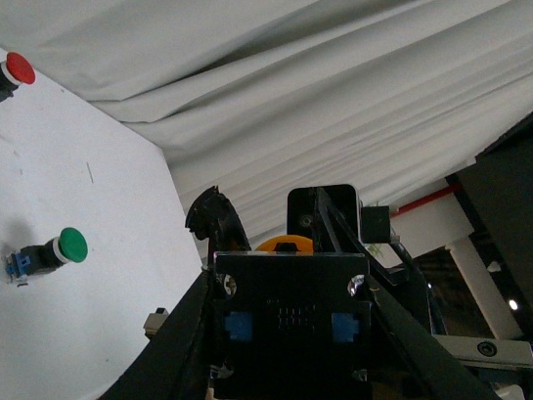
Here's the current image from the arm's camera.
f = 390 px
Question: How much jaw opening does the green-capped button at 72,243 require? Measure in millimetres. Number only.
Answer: 36

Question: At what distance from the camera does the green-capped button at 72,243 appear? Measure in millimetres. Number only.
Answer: 392

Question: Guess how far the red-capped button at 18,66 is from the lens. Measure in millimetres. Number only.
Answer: 427

